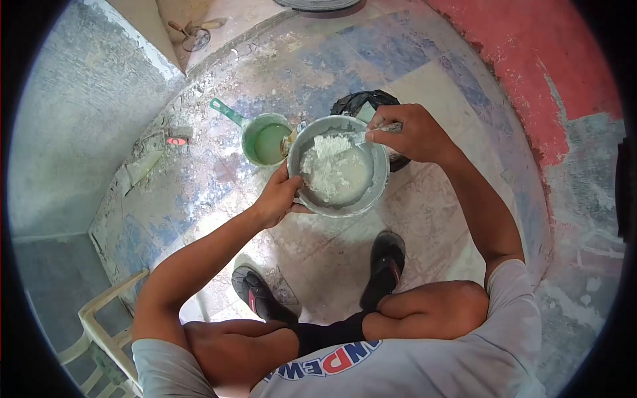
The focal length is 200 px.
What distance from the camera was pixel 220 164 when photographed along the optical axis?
1.946ft

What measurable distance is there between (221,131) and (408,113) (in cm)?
57.1

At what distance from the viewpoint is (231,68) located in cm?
59.0

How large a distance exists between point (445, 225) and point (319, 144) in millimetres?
547

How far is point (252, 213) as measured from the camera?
32.7cm

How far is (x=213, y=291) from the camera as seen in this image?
1.940 feet

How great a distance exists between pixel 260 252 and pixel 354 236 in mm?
295

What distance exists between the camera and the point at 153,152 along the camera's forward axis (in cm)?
58.3

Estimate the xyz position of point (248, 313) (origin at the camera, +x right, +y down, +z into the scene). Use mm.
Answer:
(-254, 433, 593)

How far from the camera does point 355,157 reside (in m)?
0.451

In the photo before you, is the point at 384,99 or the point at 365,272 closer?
the point at 384,99

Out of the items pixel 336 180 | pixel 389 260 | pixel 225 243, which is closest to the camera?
pixel 225 243

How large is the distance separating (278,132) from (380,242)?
432mm

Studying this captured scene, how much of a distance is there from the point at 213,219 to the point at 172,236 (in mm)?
209

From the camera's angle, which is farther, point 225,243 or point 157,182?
point 157,182

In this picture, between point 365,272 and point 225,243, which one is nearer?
point 225,243

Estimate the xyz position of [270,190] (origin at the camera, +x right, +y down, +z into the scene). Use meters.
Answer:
(-0.089, 0.000, 0.351)

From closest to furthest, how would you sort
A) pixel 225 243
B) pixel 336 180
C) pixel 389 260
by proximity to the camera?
pixel 225 243 → pixel 336 180 → pixel 389 260

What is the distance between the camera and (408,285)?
1.992 feet

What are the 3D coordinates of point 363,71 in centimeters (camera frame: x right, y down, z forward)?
(14.6, -40.8, 60.3)

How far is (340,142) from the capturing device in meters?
0.331

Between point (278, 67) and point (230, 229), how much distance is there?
56.5cm

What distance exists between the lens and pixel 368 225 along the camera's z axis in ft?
1.976
